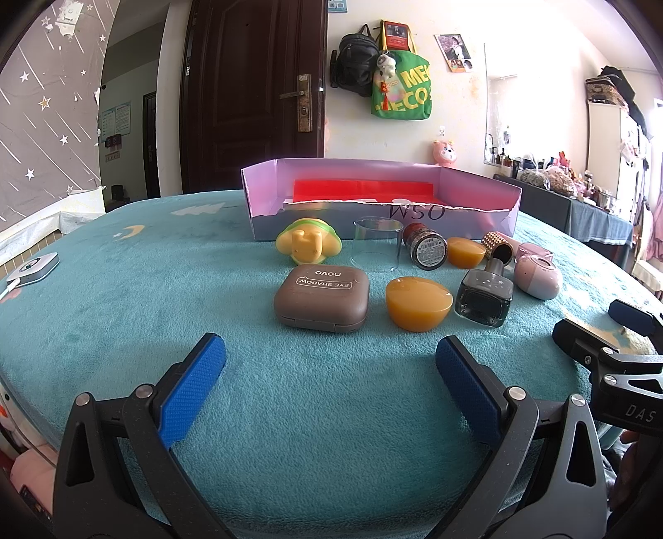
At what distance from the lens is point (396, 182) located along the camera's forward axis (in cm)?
42.1

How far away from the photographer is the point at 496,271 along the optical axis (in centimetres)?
15.4

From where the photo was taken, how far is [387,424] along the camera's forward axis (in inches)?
3.02

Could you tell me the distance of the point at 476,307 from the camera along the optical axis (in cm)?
12.6

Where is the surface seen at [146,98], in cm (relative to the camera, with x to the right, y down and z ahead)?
(-275.6, -251.1, 247.3)

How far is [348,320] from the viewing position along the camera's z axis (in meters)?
0.12

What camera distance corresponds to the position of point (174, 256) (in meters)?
0.20

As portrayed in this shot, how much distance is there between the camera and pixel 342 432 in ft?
0.24

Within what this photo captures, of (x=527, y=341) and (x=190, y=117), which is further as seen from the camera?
(x=190, y=117)

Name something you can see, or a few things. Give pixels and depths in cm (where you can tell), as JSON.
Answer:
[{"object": "yellow-green toy", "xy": [309, 245], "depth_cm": 17.0}, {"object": "black bottle", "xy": [485, 297], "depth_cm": 12.1}, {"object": "open purple box", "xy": [316, 213]}, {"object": "glitter jar", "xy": [427, 247], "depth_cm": 18.2}, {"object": "eyeshadow case", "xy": [321, 299], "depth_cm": 12.1}, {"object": "clear cup", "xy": [378, 245]}]

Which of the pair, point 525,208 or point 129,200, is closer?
point 525,208

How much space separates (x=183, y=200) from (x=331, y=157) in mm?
988

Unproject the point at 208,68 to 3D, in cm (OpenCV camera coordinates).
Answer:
(-59.8, -97.4, 88.3)

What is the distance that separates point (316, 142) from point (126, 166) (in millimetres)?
3772

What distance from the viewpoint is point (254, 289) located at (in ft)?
0.52

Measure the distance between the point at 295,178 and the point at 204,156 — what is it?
992mm

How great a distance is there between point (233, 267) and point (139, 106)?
435.3 cm

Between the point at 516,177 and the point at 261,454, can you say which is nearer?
the point at 261,454
